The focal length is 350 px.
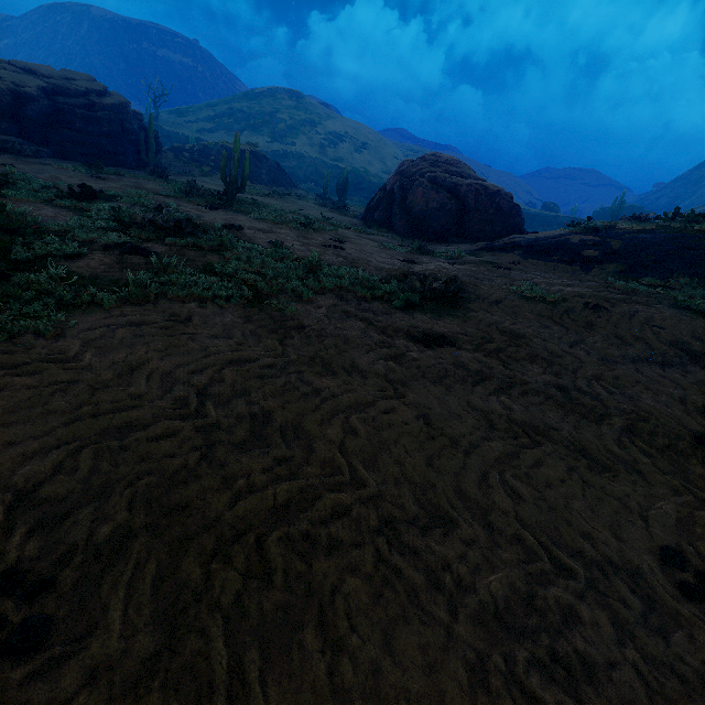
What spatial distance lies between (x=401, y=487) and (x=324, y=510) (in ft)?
2.10

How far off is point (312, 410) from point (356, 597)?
1.67 m

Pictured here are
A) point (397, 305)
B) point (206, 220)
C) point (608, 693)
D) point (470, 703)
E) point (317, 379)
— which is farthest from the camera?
point (206, 220)

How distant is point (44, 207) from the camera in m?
8.55

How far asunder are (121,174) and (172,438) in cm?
2216

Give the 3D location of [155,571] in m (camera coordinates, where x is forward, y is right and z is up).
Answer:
(1.78, -0.99, -1.10)

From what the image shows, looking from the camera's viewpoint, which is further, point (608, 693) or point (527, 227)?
point (527, 227)

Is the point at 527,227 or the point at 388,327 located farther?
the point at 527,227

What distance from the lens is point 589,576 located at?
223 centimetres

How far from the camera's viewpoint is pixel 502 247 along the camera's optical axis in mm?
13781

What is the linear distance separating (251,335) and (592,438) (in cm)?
404

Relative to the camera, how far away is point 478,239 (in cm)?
1712

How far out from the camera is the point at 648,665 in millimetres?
1830

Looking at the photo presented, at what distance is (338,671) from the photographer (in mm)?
1535

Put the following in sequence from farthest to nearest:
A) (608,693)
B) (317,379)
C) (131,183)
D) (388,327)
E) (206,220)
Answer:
(131,183) → (206,220) → (388,327) → (317,379) → (608,693)

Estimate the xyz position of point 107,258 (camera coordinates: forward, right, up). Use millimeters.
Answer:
(6051, -4207, 1617)

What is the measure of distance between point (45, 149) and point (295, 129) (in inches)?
2272

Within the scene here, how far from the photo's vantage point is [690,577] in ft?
7.73

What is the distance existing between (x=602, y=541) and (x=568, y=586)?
1.90ft

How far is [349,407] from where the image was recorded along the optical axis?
11.3ft

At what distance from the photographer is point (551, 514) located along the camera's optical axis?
2.67 m

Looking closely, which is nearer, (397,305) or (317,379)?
(317,379)

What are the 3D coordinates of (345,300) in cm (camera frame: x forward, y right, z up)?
(661, -13, 98)
